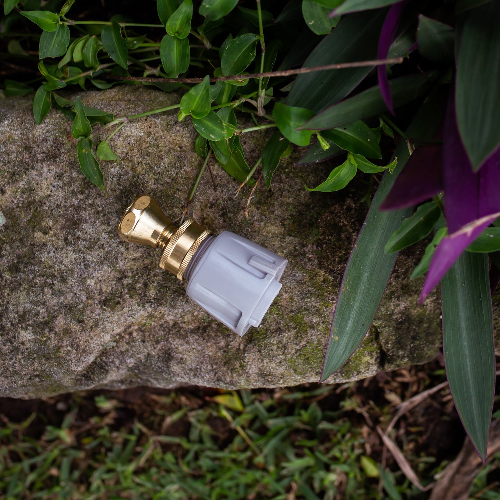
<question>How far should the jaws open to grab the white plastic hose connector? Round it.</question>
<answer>That'd be about 5 cm.</answer>
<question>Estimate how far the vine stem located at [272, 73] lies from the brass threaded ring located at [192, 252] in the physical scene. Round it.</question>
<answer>The distance is about 11 cm.</answer>
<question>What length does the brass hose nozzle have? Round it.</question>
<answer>That's around 5 cm.</answer>
